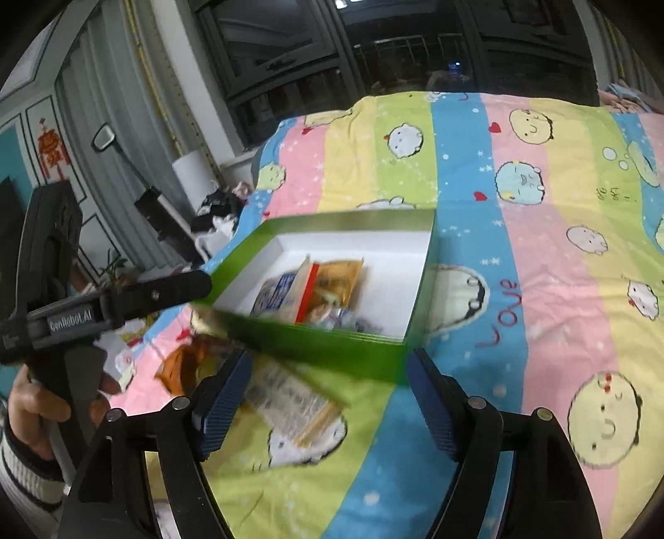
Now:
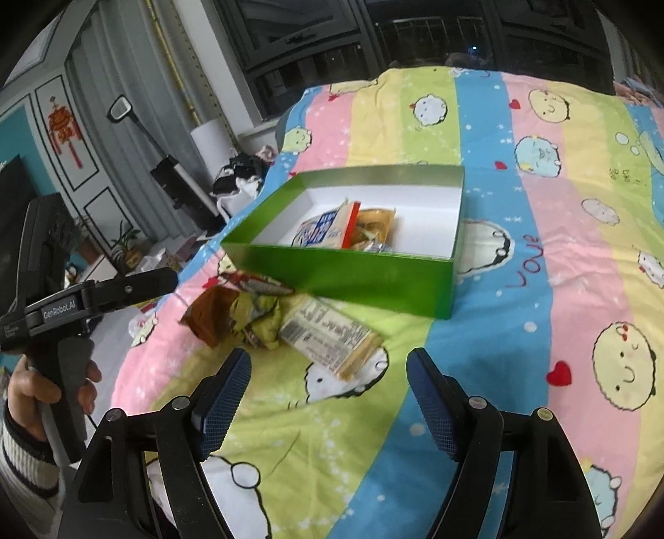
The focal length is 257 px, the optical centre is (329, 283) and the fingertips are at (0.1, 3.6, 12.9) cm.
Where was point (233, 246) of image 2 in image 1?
[197, 307]
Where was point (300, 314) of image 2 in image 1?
[262, 379]
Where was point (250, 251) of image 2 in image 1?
[212, 315]
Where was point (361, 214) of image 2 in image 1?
[324, 270]
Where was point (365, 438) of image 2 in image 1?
[322, 502]
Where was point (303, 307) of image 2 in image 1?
[266, 372]
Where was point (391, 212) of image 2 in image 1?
[359, 263]
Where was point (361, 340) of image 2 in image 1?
[318, 411]
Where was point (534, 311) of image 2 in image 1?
[506, 373]
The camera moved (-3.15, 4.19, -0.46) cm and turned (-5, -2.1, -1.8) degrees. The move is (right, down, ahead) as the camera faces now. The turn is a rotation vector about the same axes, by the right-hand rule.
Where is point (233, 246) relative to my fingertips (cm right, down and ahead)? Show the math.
Same point in image 1: (197, 307)
Lens distortion: too large to triangulate
Depth ≈ 28.5 cm
Right of the camera ≈ -11.4 cm
Down from the camera ≈ -4.4 cm
From the fingertips = (right, down, depth) − fingertips = (-11.4, -4.4, 28.5) − (0.1, 3.6, 12.9) = (-11.5, -8.0, 15.6) cm
Between the fingers? no
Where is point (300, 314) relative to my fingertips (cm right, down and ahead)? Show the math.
Same point in image 1: (262, 379)
Lens distortion: too large to triangulate
Depth ≈ 25.8 cm
Right of the camera = (x − centre x) × depth / focal length = (300 − 329) × 25.8 / 257 = -2.9 cm
Down from the camera = (y − centre y) × depth / focal length = (314 − 283) × 25.8 / 257 = 3.1 cm
From the fingertips = (right, down, depth) − fingertips = (-2.9, 3.1, 25.8) − (0.1, 3.6, 12.9) = (-3.0, -0.5, 12.9) cm
Between the fingers? no
